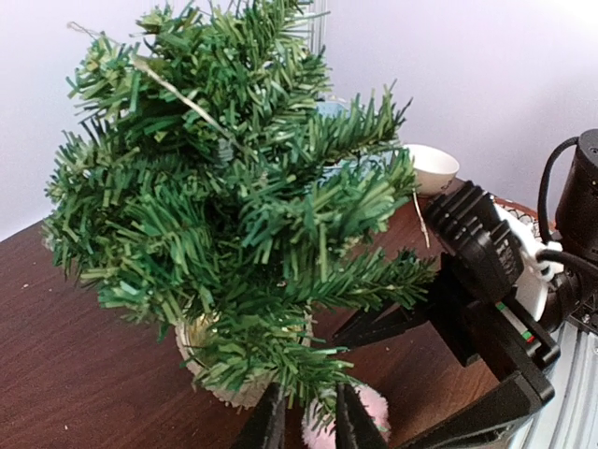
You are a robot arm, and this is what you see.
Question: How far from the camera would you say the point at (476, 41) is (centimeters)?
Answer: 49.6

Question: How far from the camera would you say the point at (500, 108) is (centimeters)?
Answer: 52.8

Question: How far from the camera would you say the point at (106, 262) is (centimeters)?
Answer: 9.3

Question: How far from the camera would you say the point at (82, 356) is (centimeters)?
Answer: 25.4

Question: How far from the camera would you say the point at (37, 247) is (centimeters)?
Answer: 37.9

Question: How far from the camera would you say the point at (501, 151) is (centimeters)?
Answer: 56.4

